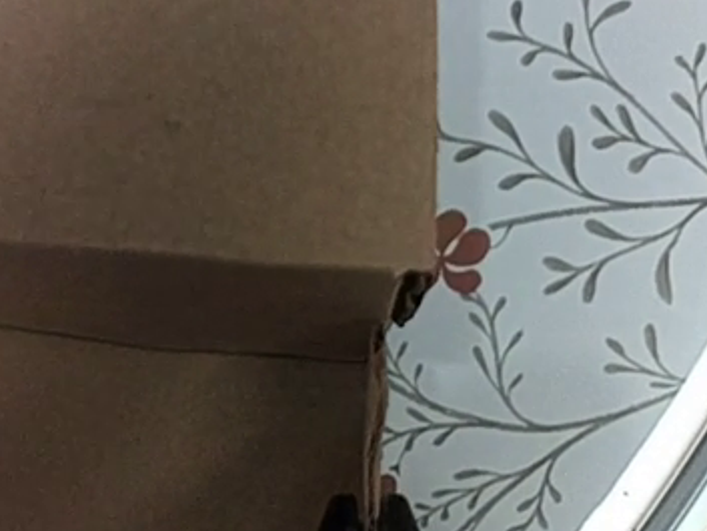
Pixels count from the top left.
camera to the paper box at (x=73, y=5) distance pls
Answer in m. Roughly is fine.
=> 0.10
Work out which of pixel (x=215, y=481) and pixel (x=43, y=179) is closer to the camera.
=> pixel (x=43, y=179)
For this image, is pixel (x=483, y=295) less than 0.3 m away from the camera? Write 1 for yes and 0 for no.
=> 1
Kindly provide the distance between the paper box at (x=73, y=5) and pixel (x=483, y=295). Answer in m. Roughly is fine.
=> 0.09
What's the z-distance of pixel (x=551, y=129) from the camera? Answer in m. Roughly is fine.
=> 0.14
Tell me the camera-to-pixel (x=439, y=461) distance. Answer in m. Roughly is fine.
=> 0.13
